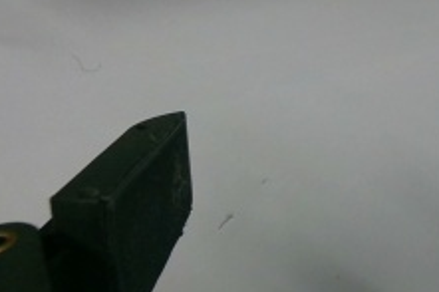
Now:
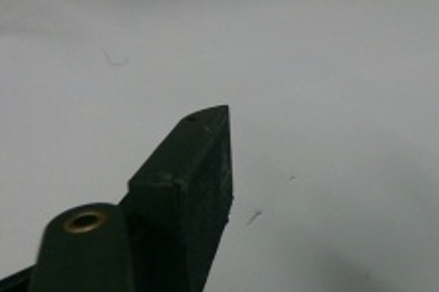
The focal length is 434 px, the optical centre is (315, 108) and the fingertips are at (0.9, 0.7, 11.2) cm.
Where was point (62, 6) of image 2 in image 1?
[34, 14]
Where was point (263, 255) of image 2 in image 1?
[233, 260]
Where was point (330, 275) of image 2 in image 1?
[318, 284]
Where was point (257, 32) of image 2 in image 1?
[231, 37]
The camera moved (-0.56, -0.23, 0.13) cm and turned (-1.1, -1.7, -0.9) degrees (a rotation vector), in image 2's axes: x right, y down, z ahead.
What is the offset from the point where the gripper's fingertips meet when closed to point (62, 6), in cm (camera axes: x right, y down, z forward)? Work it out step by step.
Same point in image 1: (34, 14)
Lens distortion: small
Without the rotation = (34, 14) rotated by (1.1, 1.7, 0.9) degrees = (52, 3)
Disparity in x = 52 − 62 = -10 px
Pixels from centre = 52 − 315 = -263 px
Depth = (focal length × move right − pixels from centre × move ahead) ÷ disparity = (434 × (-0.56) − (-263) × 0.13) ÷ (-10) = (-243.04 − (-34.19)) ÷ (-10) = -208.85 ÷ (-10) = 20.9 cm
Right of the camera = (x − centre x) × depth ÷ focal length = (62 − 315) × 20.9 ÷ 434 = -12.2 cm
Down from the camera = (y − centre y) × depth ÷ focal length = (6 − 108) × 20.9 ÷ 434 = -4.9 cm
From the fingertips = (right, down, depth) − fingertips = (-12.2, -4.9, 20.9) − (0.9, 0.7, 11.2) = (-13.1, -5.6, 9.7) cm
Would closing now pinch that exact spot? no
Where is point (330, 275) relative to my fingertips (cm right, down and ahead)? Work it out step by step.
Same point in image 1: (318, 284)
Lens distortion: small
Without the rotation = (318, 284) rotated by (1.1, 1.7, 0.9) degrees = (328, 275)
Disparity in x = 328 − 330 = -2 px, too small to triangulate
Depth ≈ 13.5 cm
Right of the camera = (x − centre x) × depth ÷ focal length = (330 − 315) × 13.5 ÷ 434 = 0.5 cm
Down from the camera = (y − centre y) × depth ÷ focal length = (275 − 108) × 13.5 ÷ 434 = 5.2 cm
From the fingertips = (right, down, depth) − fingertips = (0.5, 5.2, 13.5) − (0.9, 0.7, 11.2) = (-0.4, 4.5, 2.3) cm
Would closing now pinch that exact spot? no
